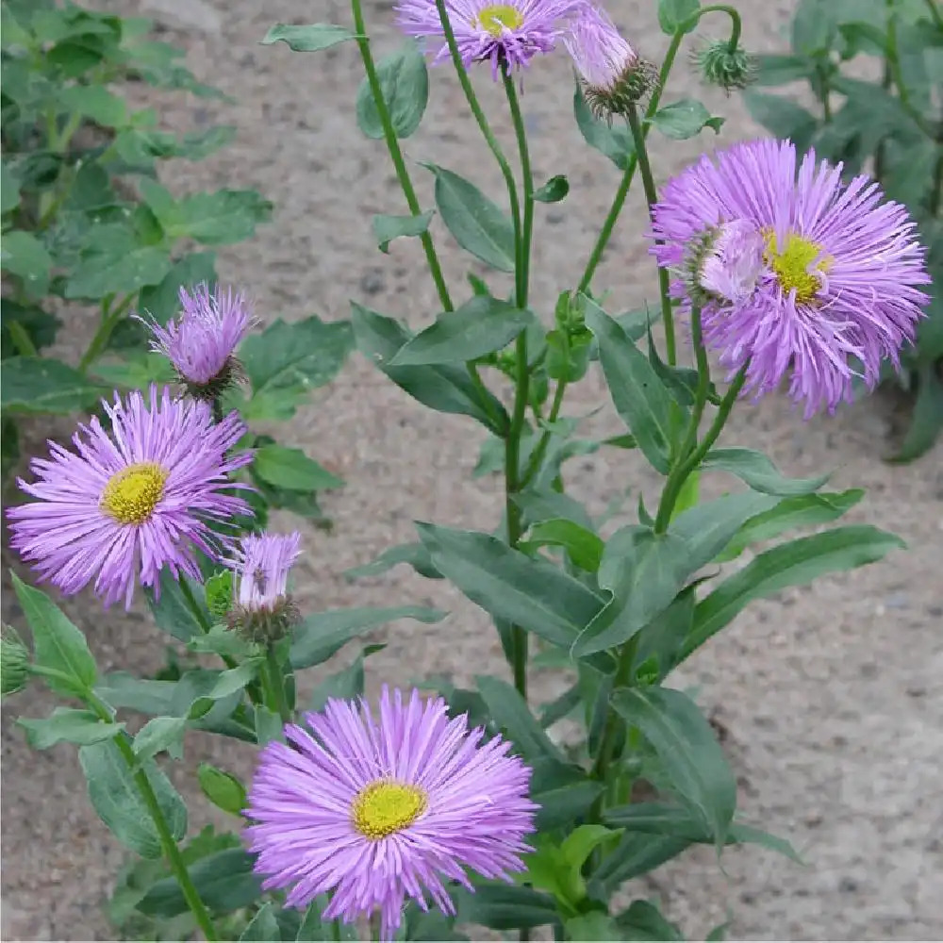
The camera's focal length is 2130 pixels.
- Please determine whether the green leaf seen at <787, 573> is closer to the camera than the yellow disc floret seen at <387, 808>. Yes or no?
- No
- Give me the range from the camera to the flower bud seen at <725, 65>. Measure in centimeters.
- Roughly 38.2 centimeters
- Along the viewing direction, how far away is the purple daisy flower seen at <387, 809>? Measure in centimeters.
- Roughly 32.3 centimeters
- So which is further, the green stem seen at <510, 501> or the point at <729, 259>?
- The green stem seen at <510, 501>
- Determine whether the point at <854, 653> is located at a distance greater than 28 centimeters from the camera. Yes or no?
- Yes
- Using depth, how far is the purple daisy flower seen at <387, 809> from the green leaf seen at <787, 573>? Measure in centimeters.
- Roughly 11.9 centimeters
